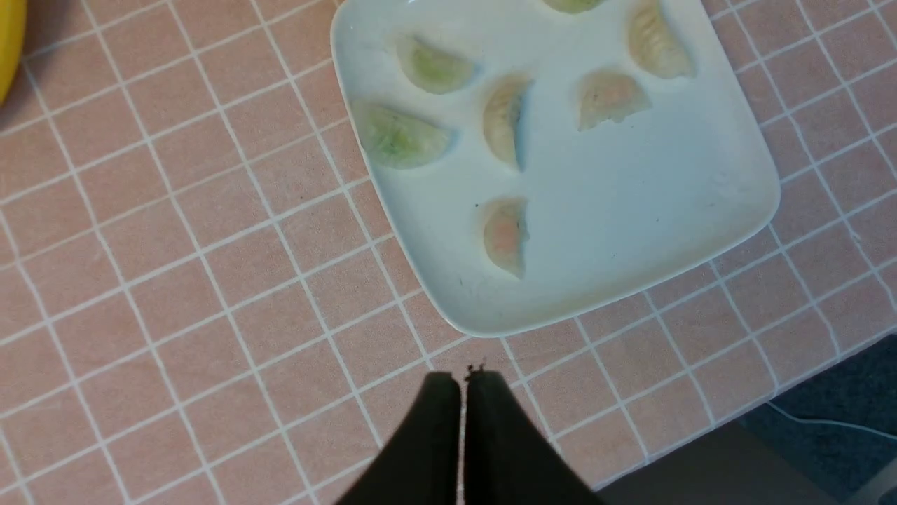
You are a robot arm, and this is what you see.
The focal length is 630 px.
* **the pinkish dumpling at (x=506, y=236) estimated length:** 5 centimetres
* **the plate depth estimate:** 41 centimetres
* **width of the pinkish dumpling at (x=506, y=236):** 3 centimetres
